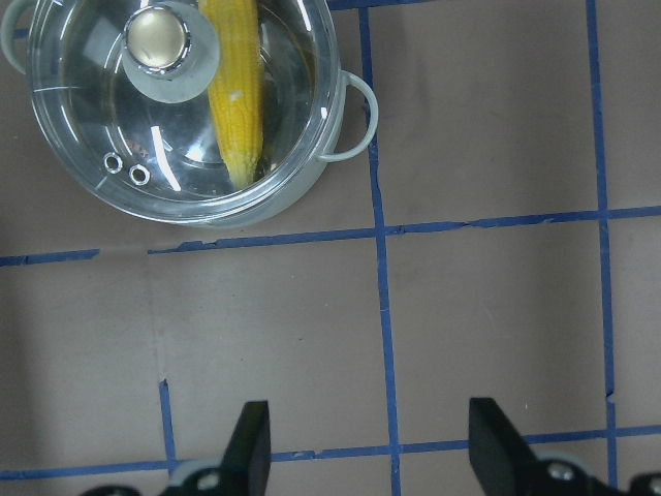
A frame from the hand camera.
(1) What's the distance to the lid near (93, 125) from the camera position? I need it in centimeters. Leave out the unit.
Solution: 40.3
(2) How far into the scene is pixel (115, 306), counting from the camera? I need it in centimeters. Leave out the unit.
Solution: 51.3
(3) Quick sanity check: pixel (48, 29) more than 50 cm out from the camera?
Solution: No.
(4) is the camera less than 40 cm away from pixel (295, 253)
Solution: No.
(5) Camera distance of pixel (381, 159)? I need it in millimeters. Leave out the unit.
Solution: 501
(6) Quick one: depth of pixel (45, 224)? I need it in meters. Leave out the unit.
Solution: 0.509
